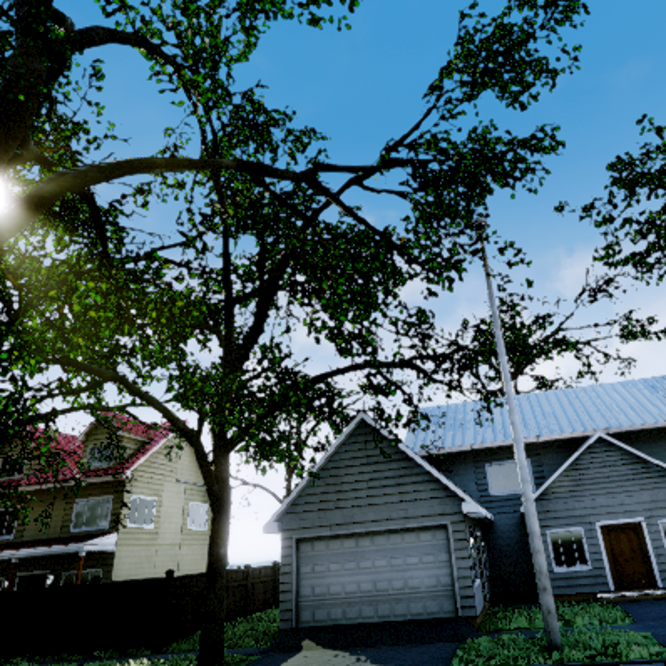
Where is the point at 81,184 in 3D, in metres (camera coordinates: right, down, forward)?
(-4.16, -2.54, 9.30)

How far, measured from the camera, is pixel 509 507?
77.8 ft

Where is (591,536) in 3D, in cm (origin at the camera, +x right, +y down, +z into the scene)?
(967, 744, 1974)

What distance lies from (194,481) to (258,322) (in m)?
17.1

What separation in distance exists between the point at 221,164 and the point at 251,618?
19.2 m

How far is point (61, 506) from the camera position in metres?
27.7

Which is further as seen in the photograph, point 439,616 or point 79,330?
point 439,616

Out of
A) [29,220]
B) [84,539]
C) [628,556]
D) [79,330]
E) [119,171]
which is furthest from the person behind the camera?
[84,539]

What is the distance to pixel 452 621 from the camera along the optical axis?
1570 cm

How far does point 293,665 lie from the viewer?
14.2 metres

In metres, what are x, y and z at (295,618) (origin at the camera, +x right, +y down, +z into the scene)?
(-1.00, 8.56, 17.54)

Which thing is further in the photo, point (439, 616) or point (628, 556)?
point (628, 556)

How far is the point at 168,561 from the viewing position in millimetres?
29401

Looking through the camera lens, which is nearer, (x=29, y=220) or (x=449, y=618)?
(x=29, y=220)

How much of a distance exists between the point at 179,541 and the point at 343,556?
15.6 m

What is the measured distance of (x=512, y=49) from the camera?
12.5 m

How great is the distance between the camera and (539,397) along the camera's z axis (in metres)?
28.8

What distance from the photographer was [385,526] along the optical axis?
689 inches

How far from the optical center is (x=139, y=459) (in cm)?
2775

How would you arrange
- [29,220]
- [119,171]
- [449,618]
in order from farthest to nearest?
[449,618] → [119,171] → [29,220]

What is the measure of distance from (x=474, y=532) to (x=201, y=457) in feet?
31.9

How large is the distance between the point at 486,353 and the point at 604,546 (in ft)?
27.5

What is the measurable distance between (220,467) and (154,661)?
17.2 feet
